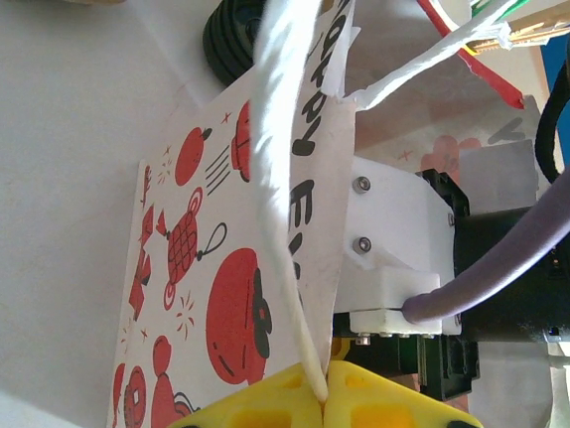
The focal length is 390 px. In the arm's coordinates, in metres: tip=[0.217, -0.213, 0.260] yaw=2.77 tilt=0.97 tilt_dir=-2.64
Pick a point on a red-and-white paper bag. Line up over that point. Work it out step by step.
Red-and-white paper bag: at (199, 299)
Where the gripper would land: (84, 351)
Gap right in the image ≈ 0.011 m
Gap up in the image ≈ 0.026 m
Image right, in the arm's axes = (cos(yaw), sin(yaw)) = (cos(2.77), sin(2.77)) = (-0.932, 0.363)
Image up, in the arm's axes = (-sin(yaw), cos(yaw)) = (-0.363, -0.932)
Move = gap right × image right + gap up × image up = 0.011 × (-0.932, 0.363) + 0.026 × (-0.363, -0.932) = (-0.020, -0.020) m
New position = tip + move = (0.217, -0.213) + (-0.020, -0.020) = (0.197, -0.233) m
Distance to move = √((-0.020)² + (-0.020)²) = 0.028 m
Lined up before the move (within 0.02 m)? 0.028 ≥ 0.02, so no
